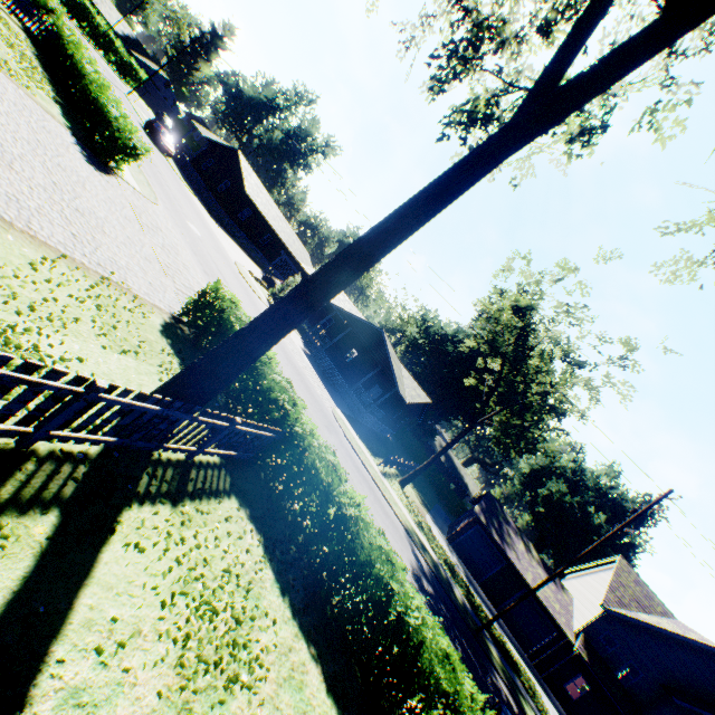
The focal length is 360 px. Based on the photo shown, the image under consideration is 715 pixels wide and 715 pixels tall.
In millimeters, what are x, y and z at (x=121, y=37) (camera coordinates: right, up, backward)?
(-38871, 52656, -58812)

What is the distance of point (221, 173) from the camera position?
139ft

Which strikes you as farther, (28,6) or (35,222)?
(28,6)

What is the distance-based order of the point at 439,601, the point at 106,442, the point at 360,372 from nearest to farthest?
the point at 106,442
the point at 439,601
the point at 360,372

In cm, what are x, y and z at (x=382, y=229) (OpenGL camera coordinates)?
(43, 217, -607)

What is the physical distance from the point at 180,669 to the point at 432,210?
7376 mm

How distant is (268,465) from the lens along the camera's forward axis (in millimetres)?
8969

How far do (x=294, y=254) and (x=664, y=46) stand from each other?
4905 cm

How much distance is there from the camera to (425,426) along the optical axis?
60812 mm

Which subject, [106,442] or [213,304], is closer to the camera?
[106,442]

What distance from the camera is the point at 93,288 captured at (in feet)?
27.2

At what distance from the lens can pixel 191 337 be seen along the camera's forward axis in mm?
11477

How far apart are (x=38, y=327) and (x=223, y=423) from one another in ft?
11.3

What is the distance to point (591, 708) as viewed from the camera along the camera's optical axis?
25.4 metres

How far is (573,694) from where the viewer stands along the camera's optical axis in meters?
33.2

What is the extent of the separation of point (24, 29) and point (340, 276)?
1085 inches

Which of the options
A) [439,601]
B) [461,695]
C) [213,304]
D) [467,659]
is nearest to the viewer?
[461,695]

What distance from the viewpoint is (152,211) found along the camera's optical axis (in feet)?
56.9

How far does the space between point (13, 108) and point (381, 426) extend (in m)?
34.2

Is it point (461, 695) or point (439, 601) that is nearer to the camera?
point (461, 695)

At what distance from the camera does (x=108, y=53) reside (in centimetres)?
4988

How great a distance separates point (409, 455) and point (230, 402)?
4716 centimetres

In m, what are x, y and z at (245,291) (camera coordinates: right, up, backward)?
(-7.98, 4.72, -25.41)
